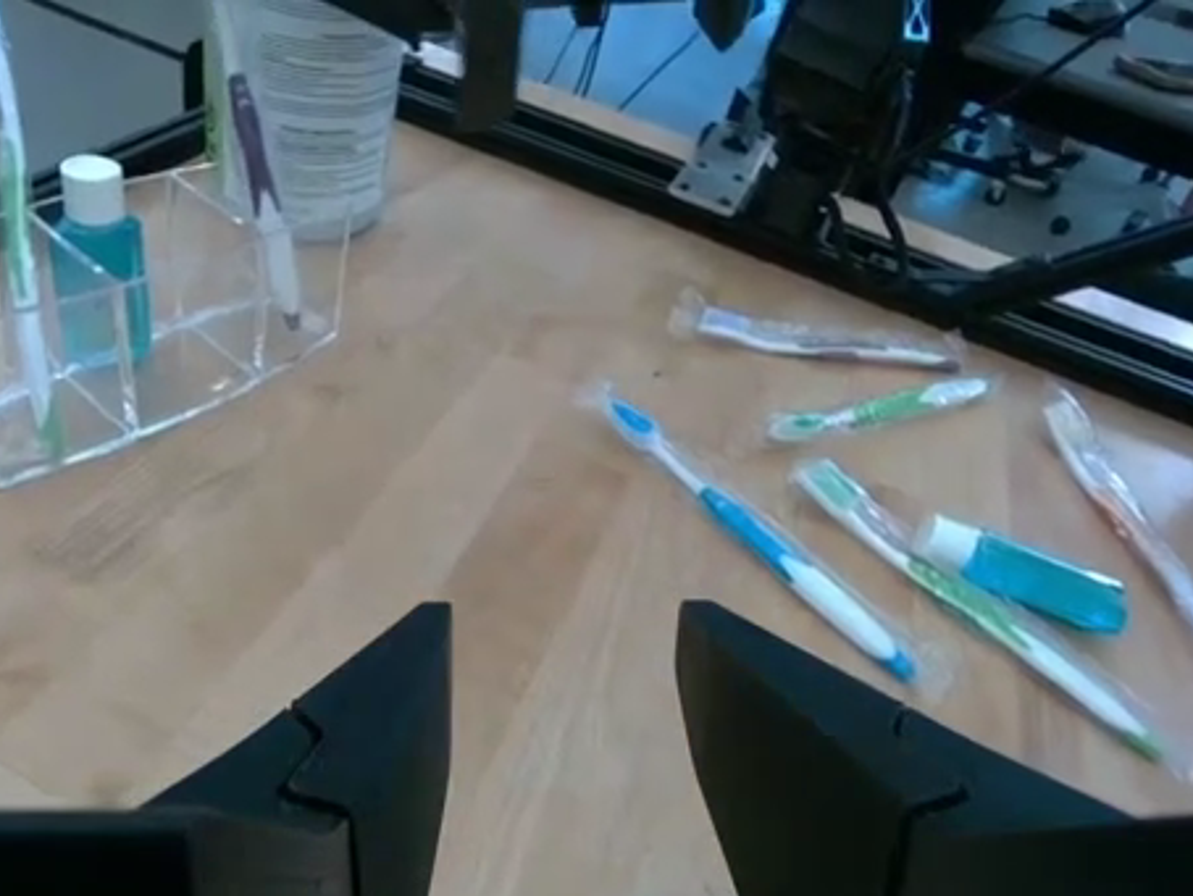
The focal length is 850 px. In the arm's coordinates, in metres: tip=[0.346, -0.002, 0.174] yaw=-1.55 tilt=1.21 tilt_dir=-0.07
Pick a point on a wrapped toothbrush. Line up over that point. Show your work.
Wrapped toothbrush: pixel (253, 145)
Spot straight below the gripper: below the image
Gap right in the image ≈ -0.098 m
Gap up in the image ≈ 0.304 m
Image right, in the arm's axes = (cos(yaw), sin(yaw)) = (cos(-1.55), sin(-1.55)) = (0.021, -1.000)
Image up, in the arm's axes = (-sin(yaw), cos(yaw)) = (1.000, 0.021)
Move = gap right × image right + gap up × image up = -0.098 × (0.021, -1.000) + 0.304 × (1.000, 0.021) = (0.302, 0.104) m
New position = tip + move = (0.346, -0.002) + (0.302, 0.104) = (0.648, 0.102) m
Distance to move = √(0.302² + 0.104²) = 0.319 m
Lined up to begin with (within 0.02 m)? 0.319 ≥ 0.02, so no
